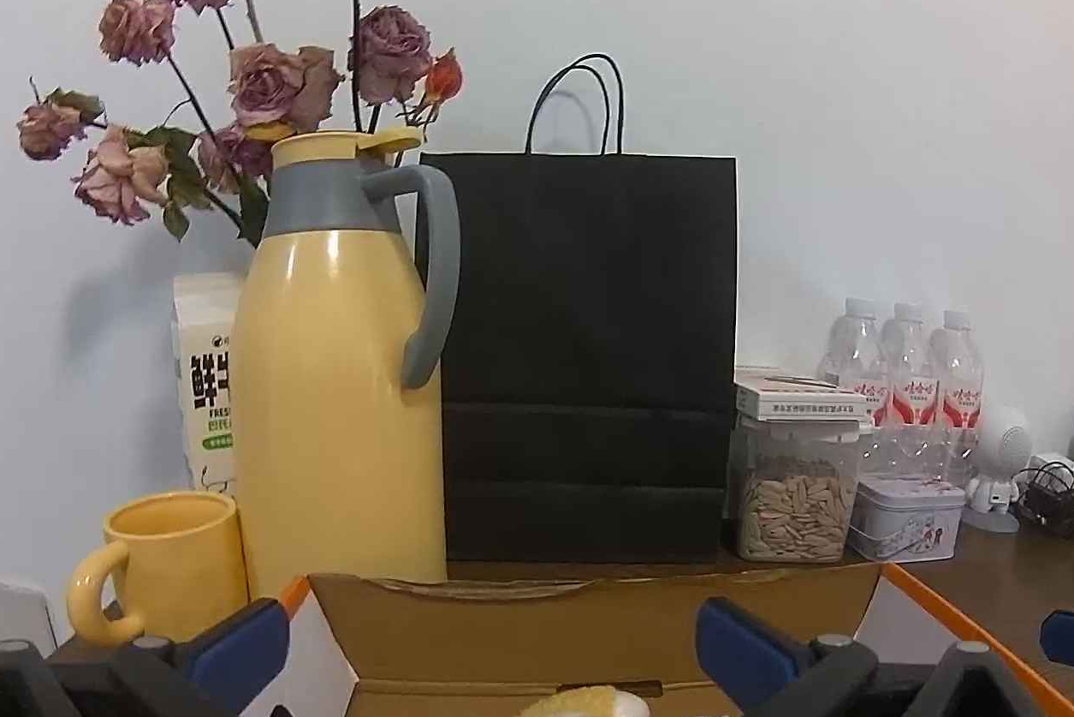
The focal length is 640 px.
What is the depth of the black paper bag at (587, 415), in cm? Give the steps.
Real span ≈ 32.3 cm
Edges: (578, 155), (593, 562)
Apparent span = √((593 − 578)² + (562 − 155)²) = 407 px
Depth = focal length × real span / apparent span = 640 × 32.3 / 407 = 50.8 cm
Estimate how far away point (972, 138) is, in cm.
50.2
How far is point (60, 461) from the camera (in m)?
0.657
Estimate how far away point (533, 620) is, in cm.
31.8
